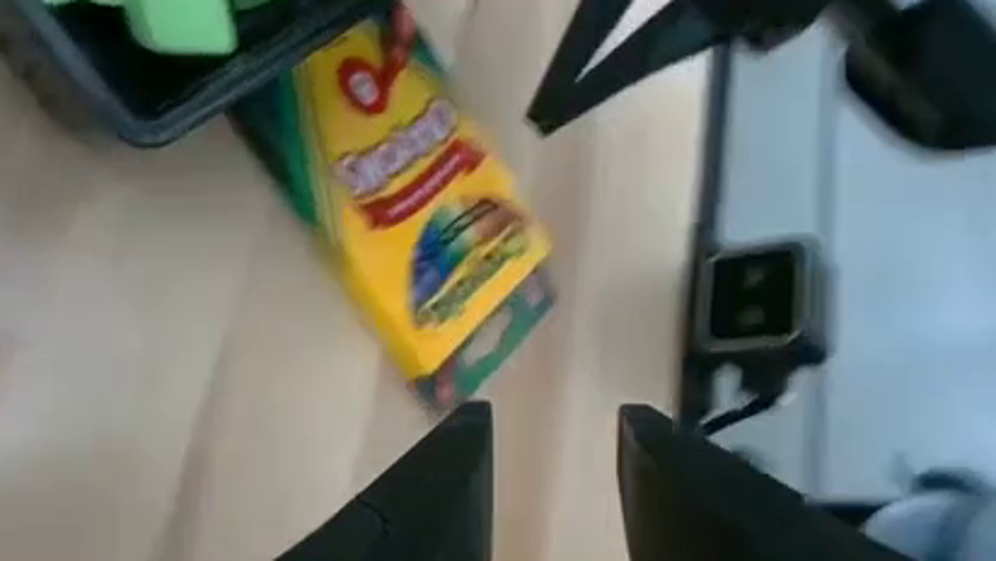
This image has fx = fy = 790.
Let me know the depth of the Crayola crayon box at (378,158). 226mm
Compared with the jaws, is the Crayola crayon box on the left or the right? Left
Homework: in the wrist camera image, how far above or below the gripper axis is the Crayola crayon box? Up by 16mm
